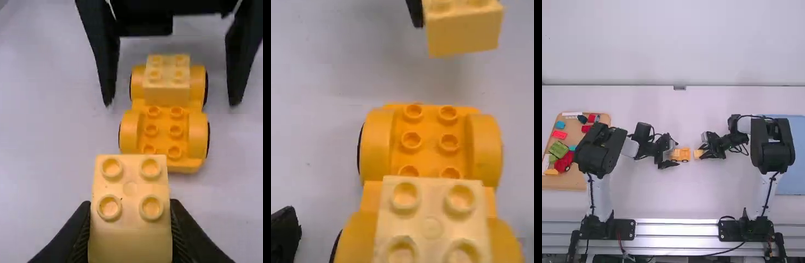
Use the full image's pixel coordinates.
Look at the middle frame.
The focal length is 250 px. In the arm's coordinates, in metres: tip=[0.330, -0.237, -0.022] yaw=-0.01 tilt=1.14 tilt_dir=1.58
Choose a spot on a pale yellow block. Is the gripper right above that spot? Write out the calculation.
Pale yellow block: pixel (432, 227)
Spot straight below the gripper: (420, 218)
Offset right in the image ≈ 0.004 m
Offset up in the image ≈ -0.011 m
Image right, in the arm's axes = (cos(yaw), sin(yaw)) = (cos(-0.01), sin(-0.01)) = (1.000, -0.010)
Image up, in the arm's axes = (-sin(yaw), cos(yaw)) = (0.010, 1.000)
Move = offset right × image right + offset up × image up = 0.004 × (1.000, -0.010) + (-0.011) × (0.010, 1.000) = (0.004, -0.011) m
Goal = tip + move = (0.330, -0.237) + (0.004, -0.011) = (0.334, -0.248) m
Length of the move = √(0.004² + (-0.011)²) = 0.012 m
Lined up (within 0.02 m)? 0.012 < 0.02, so yes
